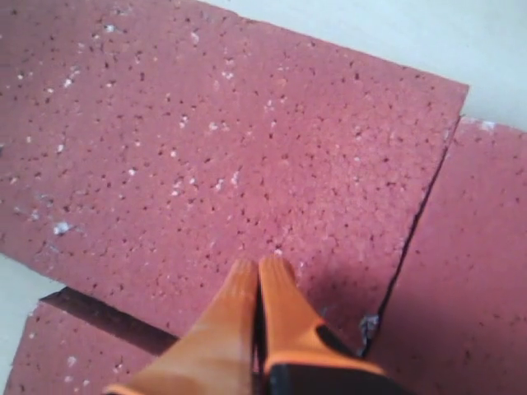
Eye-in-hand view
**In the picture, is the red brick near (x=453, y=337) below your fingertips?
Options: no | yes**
yes

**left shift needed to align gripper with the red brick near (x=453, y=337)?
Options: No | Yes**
No

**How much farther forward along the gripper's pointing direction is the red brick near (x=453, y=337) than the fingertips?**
0.6cm

